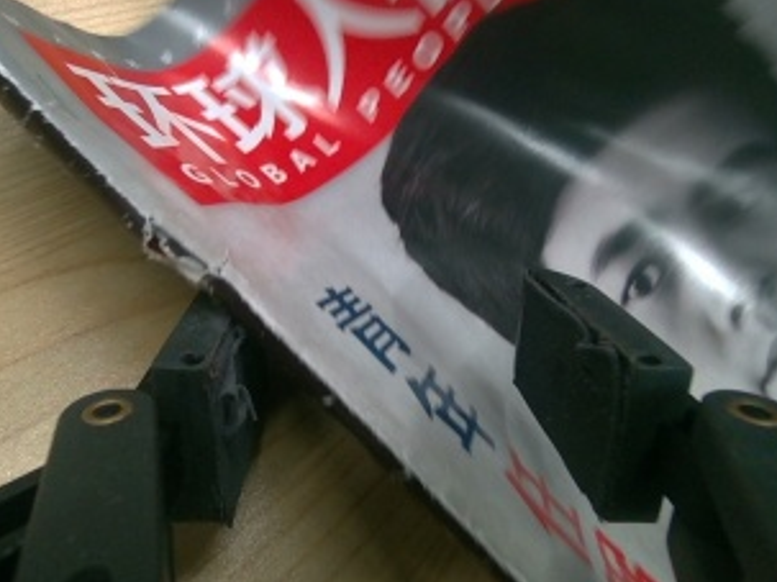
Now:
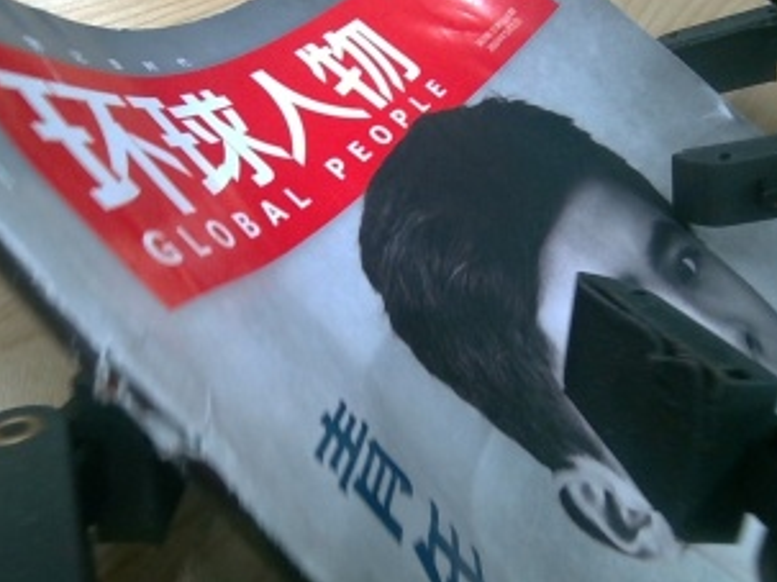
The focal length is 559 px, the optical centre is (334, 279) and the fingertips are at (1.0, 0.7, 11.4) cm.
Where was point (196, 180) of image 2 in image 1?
[230, 143]
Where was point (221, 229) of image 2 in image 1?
[249, 176]
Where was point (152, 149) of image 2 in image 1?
[192, 123]
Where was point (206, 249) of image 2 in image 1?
[234, 183]
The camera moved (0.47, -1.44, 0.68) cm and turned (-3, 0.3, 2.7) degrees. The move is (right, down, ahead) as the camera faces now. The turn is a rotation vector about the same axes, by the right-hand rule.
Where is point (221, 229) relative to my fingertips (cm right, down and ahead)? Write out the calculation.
Match in image 1: (249, 176)
Lens distortion: small
Without the rotation = (249, 176) rotated by (3, -0.3, -2.7) degrees = (240, 150)
Parallax in y = 150 - 229 = -79 px
Pixels from centre = 150 - 279 = -129 px
Depth = (focal length * move down - pixels from centre * move ahead) / parallax = (559 * (-1.44) - (-129) * 0.68) / (-79) = (-804.96 - (-87.72)) / (-79) = -717.24 / (-79) = 9.1 cm
Right of the camera = (x - centre x) * depth / focal length = (221 - 334) * 9.1 / 559 = -1.8 cm
Down from the camera = (y - centre y) * depth / focal length = (229 - 279) * 9.1 / 559 = -0.8 cm
From the fingertips = (right, down, depth) - fingertips = (-1.8, -0.8, 9.1) - (1.0, 0.7, 11.4) = (-2.8, -1.5, -2.3) cm
Would closing now pinch that exact spot? no
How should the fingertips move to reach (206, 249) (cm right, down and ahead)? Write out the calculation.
Match in image 1: (234, 183)
Lens distortion: small
Without the rotation = (234, 183) rotated by (3, -0.3, -2.7) degrees = (225, 157)
Parallax in y = 157 - 249 = -92 px
Pixels from centre = 157 - 279 = -122 px
Depth = (focal length * move down - pixels from centre * move ahead) / parallax = (559 * (-1.44) - (-122) * 0.68) / (-92) = (-804.96 - (-82.96)) / (-92) = -722 / (-92) = 7.8 cm
Right of the camera = (x - centre x) * depth / focal length = (206 - 334) * 7.8 / 559 = -1.8 cm
Down from the camera = (y - centre y) * depth / focal length = (249 - 279) * 7.8 / 559 = -0.4 cm
From the fingertips = (right, down, depth) - fingertips = (-1.8, -0.4, 7.8) - (1.0, 0.7, 11.4) = (-2.8, -1.1, -3.6) cm
Would closing now pinch that exact spot? no
